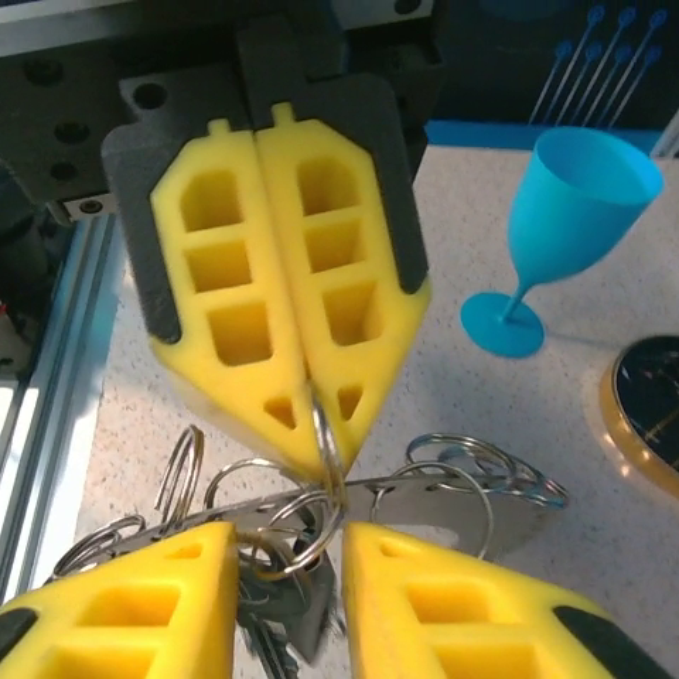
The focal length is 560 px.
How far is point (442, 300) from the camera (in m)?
0.51
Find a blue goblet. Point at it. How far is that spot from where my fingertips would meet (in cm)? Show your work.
Where the fingertips would meet: pixel (290, 550), depth ≈ 9.3 cm
Blue goblet: pixel (558, 211), depth ≈ 35.6 cm
Forward = object depth - fingertip depth = 35.6 - 9.3 = 26.3 cm
Right of the fingertips ≈ 17.7 cm
Down from the fingertips ≈ -12.1 cm
Total distance = √(forward² + right² + down²) = √(26.3² + 17.7² + (-12.1)²) = 33.9 cm
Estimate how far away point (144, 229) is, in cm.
9.5
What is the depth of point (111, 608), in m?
0.07
